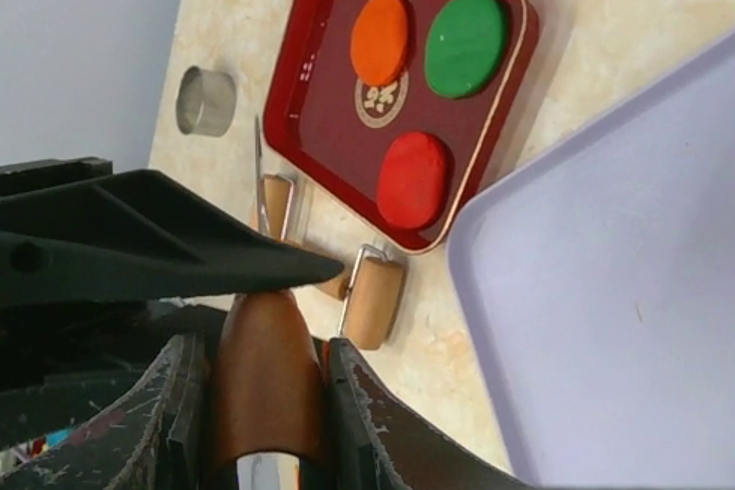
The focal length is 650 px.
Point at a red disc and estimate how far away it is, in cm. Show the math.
Position in the image: (414, 179)
Opposite edges: (403, 230), (424, 133)
Apparent size = sqrt((424 - 403)^2 + (230 - 133)^2) = 99 px
Actual size ≈ 6.4 cm
Distance from the camera = focal length * actual size / apparent size = 650 * 6.4 / 99 = 42.0 cm
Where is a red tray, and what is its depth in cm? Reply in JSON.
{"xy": [326, 119], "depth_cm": 51.6}
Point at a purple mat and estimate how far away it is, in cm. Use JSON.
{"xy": [672, 344], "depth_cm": 29.0}
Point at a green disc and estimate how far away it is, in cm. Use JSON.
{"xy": [466, 41], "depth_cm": 38.6}
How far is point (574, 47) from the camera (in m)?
0.34
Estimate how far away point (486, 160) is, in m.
0.38
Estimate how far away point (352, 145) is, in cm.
48.8
